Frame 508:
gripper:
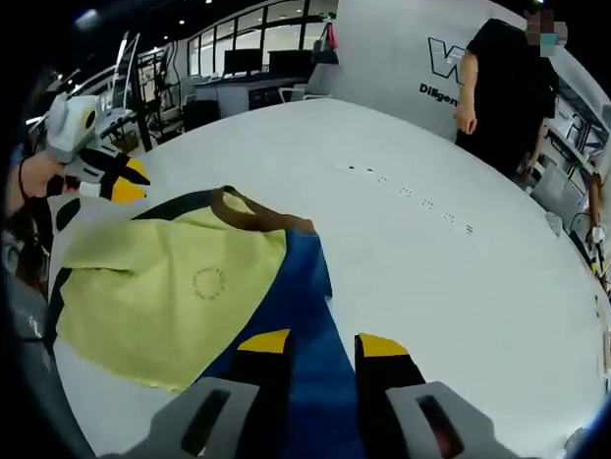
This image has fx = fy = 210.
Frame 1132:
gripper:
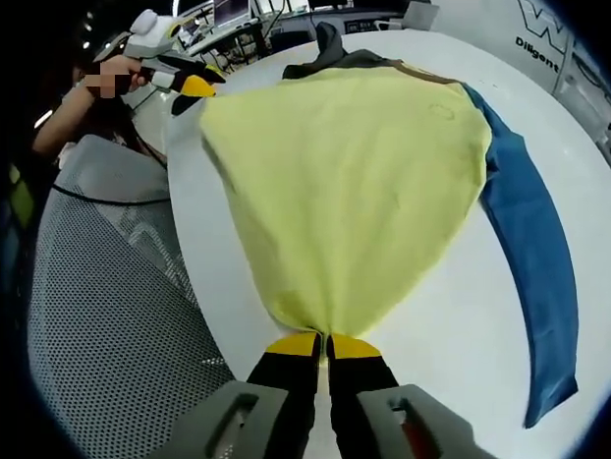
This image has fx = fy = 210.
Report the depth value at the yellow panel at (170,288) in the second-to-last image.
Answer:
164 mm, roughly.
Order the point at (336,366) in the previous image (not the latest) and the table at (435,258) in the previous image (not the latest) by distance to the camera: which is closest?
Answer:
It looks like the point at (336,366) in the previous image (not the latest) is nearer.
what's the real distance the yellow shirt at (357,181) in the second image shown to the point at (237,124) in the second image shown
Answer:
Around 170 mm.
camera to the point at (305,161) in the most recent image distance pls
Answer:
Maybe 174 mm.
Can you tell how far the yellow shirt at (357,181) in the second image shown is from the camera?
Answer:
154 mm, roughly.
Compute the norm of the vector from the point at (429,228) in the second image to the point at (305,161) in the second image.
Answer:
Around 114 mm, point to point.
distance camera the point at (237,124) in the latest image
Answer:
The camera is 223 mm from the point at (237,124) in the latest image.
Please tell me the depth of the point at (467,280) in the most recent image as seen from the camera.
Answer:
Around 107 mm.
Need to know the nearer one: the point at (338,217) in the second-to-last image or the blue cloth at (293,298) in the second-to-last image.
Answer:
The blue cloth at (293,298) in the second-to-last image, by the look of it.
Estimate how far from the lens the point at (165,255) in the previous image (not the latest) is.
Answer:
Estimated at 188 mm.
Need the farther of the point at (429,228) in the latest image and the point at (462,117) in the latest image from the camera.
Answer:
The point at (462,117) in the latest image, it's more distant.
